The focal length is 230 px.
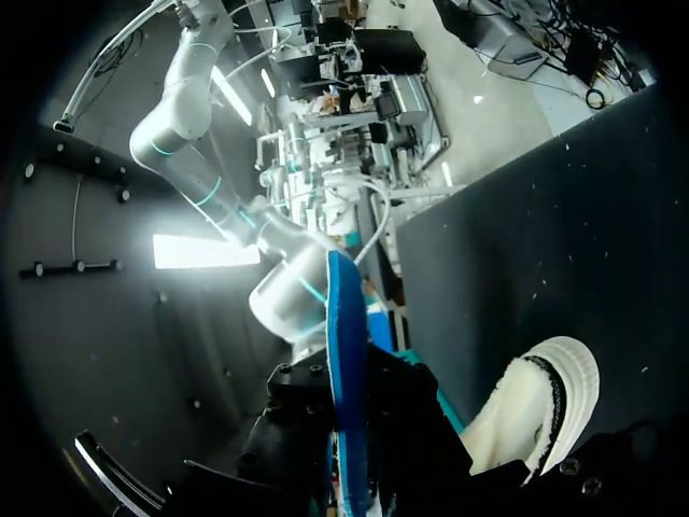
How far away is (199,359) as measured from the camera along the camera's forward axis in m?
2.469

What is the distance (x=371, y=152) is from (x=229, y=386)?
13.957 ft

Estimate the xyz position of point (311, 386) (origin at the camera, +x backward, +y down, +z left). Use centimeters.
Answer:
(-7.6, 4.5, 1.5)

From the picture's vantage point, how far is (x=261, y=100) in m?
4.155

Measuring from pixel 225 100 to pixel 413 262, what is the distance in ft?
14.397

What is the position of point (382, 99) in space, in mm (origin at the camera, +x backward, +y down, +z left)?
(-1458, -1319, -254)

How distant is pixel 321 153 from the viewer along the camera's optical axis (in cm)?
360.8

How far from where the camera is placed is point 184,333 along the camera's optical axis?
230.2 centimetres

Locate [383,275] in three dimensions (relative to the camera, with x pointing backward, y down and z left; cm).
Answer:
(-126.3, 5.7, -18.4)

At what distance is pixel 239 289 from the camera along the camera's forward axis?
151.71 inches

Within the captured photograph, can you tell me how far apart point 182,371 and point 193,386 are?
0.937 ft

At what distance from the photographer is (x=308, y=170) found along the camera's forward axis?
172.6 centimetres

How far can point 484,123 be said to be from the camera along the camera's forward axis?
3.065 feet

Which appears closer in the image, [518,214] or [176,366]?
[518,214]

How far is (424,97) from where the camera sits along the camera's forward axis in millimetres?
1379

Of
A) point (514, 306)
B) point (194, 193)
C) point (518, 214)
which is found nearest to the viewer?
point (518, 214)

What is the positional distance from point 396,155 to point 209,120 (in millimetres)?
2872

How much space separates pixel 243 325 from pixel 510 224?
434.9 centimetres

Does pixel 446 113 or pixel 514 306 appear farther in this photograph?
pixel 446 113

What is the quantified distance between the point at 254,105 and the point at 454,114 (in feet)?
15.788

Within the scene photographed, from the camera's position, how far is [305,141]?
1598 millimetres

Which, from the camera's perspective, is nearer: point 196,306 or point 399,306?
point 399,306

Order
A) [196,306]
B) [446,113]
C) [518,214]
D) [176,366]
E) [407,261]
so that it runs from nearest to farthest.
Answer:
[518,214]
[407,261]
[446,113]
[176,366]
[196,306]
